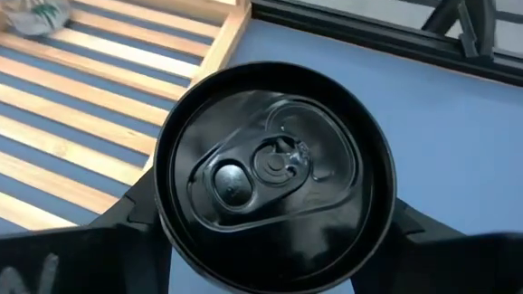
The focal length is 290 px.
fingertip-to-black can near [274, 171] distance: 0.038 m
